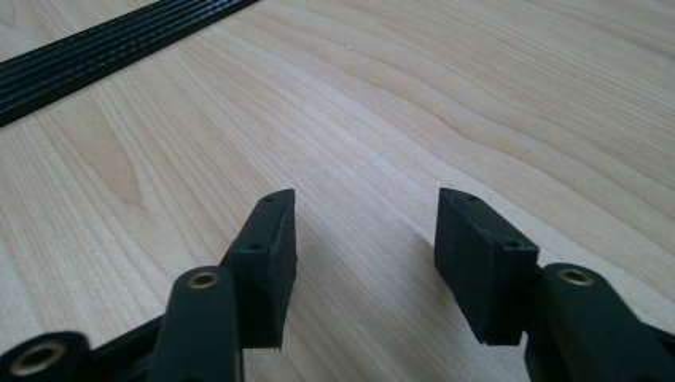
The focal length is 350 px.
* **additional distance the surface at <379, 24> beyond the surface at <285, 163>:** 5 centimetres
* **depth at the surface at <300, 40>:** 17 centimetres
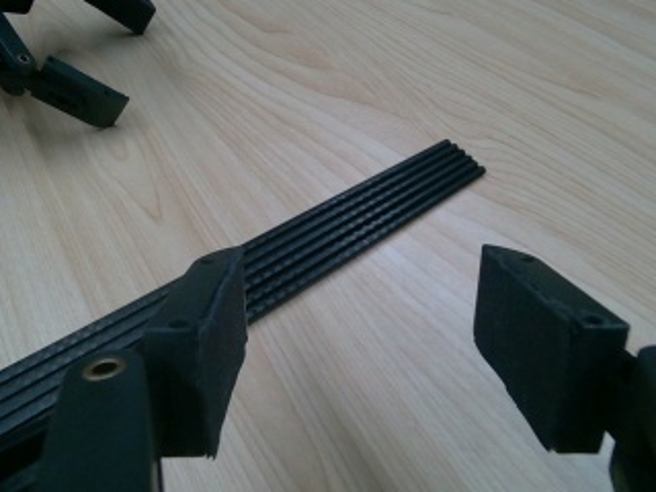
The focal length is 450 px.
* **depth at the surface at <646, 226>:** 19 centimetres
